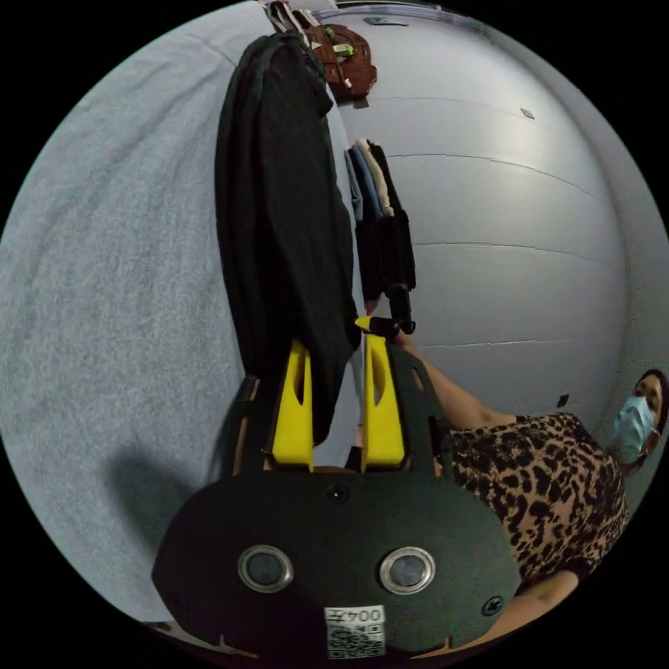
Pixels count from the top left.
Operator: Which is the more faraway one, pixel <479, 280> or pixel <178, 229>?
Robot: Pixel <479, 280>.
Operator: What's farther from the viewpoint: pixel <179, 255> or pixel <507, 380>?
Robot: pixel <507, 380>
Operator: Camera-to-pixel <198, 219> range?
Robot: Estimated at 3 inches.
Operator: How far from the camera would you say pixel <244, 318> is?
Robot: Looks like 5 inches.
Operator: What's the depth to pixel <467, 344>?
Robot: Somewhere near 38 inches.
